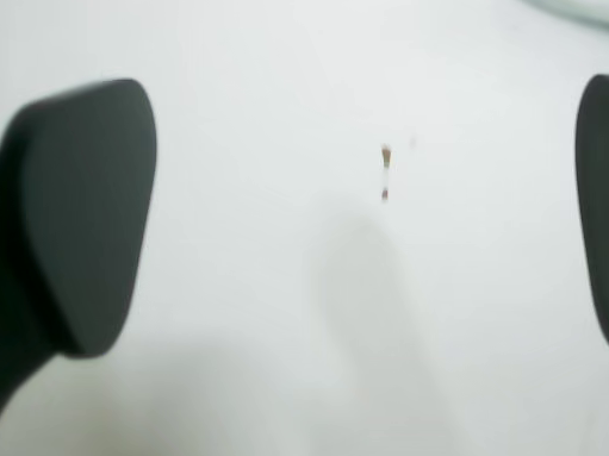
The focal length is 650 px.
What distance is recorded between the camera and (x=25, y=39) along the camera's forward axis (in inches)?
13.71

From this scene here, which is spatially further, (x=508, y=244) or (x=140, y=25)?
(x=140, y=25)

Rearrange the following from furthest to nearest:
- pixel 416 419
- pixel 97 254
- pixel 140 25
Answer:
pixel 140 25 → pixel 416 419 → pixel 97 254

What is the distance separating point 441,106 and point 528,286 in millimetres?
79

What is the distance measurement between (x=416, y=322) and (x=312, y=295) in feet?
0.125

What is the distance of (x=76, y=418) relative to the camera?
23.9 centimetres

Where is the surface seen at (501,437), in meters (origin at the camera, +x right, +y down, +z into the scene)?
(0.058, 0.061, 0.191)

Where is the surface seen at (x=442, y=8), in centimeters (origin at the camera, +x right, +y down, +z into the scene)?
(5.9, -9.3, 26.4)

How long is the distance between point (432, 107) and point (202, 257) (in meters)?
0.105

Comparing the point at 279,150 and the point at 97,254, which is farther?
the point at 279,150

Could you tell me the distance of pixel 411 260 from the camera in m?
0.223

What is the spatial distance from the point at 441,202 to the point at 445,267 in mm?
24

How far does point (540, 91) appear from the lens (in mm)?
231

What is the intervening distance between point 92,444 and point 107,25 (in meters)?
0.202

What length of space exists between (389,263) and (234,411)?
2.74 inches

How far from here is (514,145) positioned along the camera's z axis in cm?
22.6

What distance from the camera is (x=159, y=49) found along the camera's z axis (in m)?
0.311

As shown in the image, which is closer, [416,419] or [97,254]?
[97,254]

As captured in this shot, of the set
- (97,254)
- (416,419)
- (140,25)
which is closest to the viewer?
(97,254)

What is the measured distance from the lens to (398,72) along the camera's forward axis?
0.258m

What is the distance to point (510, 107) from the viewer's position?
23.3 centimetres

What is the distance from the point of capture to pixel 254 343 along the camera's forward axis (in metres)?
0.230

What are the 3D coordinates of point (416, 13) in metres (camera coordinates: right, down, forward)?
(0.048, -0.092, 0.267)
